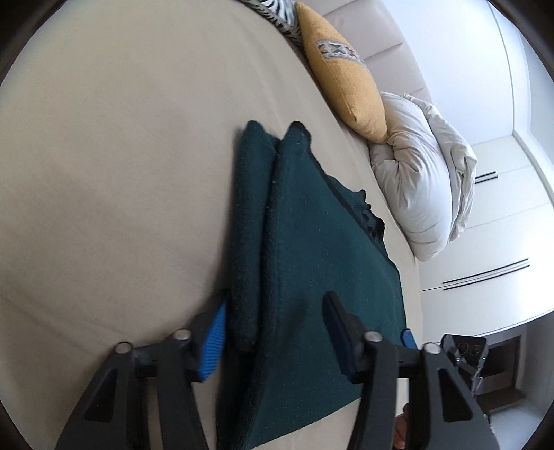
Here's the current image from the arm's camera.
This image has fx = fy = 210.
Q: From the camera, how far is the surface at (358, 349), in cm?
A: About 6.9 cm.
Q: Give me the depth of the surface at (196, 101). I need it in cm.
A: That's 11.4 cm.
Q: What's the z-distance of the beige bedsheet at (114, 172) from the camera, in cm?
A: I'd say 7.1 cm.
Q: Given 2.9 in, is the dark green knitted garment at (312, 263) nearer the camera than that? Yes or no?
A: no
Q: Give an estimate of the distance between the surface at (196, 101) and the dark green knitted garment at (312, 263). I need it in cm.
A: I'd say 14.2 cm.
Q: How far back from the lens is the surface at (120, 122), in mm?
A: About 73 mm.
